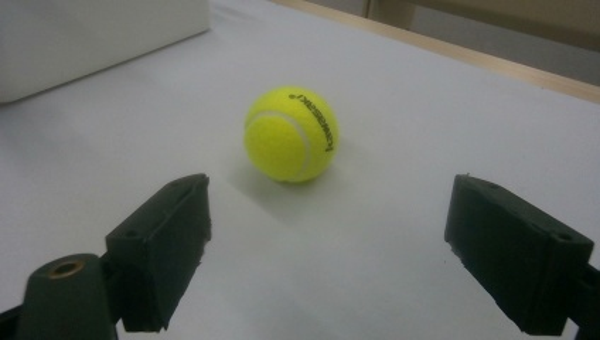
I need the actual distance from pixel [123, 176] to pixel [347, 318], not the on-screen one. Answer in centimetres. Format: JSON
Answer:
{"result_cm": 19.2}
Is it more than 10 cm from the camera to pixel [572, 224]? Format: JSON
Answer:
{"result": true}
What is the depth value of pixel [347, 318]? Answer in centimetres. Format: JSON
Answer:
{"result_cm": 16.8}
camera to pixel [24, 139] distance pls
Answer in centimetres. Format: JSON
Answer:
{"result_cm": 26.5}
Please identify which of pixel [411, 17] and pixel [500, 104] is nearest the camera. Format: JSON
Answer:
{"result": "pixel [500, 104]"}
From where this photo was taken, how far away is pixel [99, 156]? Answer in centimetres. Format: JSON
Answer:
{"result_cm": 25.2}
Distance of pixel [123, 176] from the lens? Answer in centimetres. Format: JSON
Answer:
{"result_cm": 23.8}
If you measured straight from pixel [411, 17] to pixel [572, 224] with a ruler, what would you get? Answer in centimetres. Format: JSON
Answer:
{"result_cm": 218.7}
